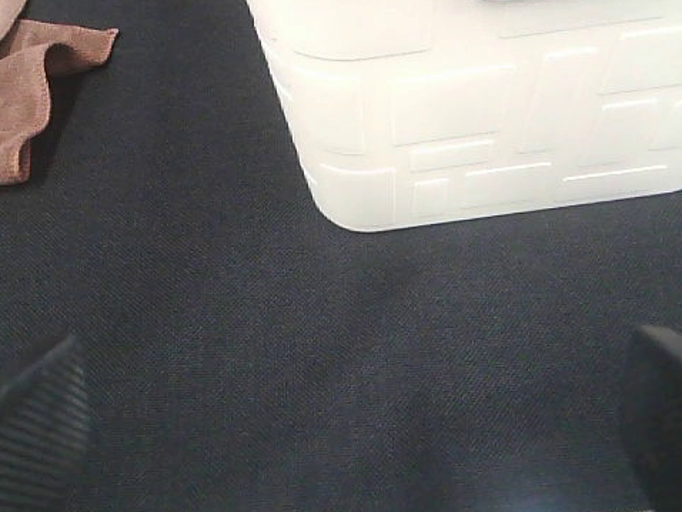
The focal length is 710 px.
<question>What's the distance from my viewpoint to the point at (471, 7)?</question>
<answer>About 22.8 cm.</answer>
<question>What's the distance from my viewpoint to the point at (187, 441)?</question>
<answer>About 33.4 cm.</answer>
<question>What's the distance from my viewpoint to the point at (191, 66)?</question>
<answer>About 44.9 cm.</answer>
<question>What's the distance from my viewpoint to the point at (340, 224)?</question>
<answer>About 37.7 cm.</answer>
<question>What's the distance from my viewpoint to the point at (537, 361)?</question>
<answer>About 34.1 cm.</answer>
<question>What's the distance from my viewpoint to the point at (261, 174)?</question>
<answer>About 40.4 cm.</answer>
